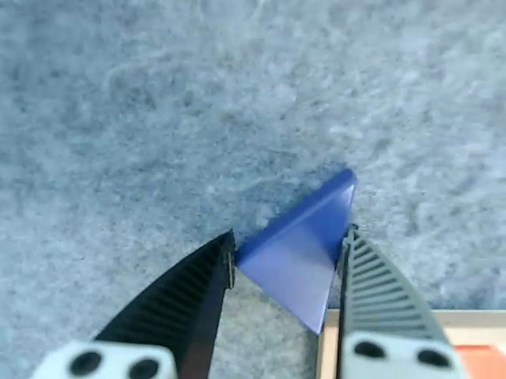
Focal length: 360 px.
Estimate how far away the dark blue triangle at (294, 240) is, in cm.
11.4
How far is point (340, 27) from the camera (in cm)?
9.1
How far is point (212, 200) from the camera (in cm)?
11.5
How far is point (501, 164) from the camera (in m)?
0.106
